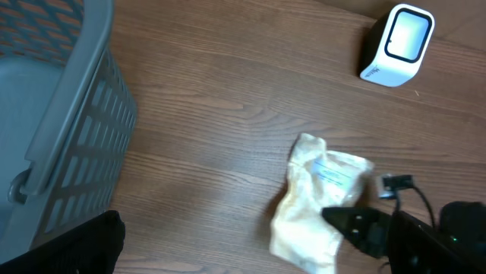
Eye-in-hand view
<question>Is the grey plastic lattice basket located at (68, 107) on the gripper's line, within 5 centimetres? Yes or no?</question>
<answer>No.</answer>
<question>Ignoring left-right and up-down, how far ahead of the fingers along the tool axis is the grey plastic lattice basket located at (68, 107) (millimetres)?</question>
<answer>81 millimetres.</answer>
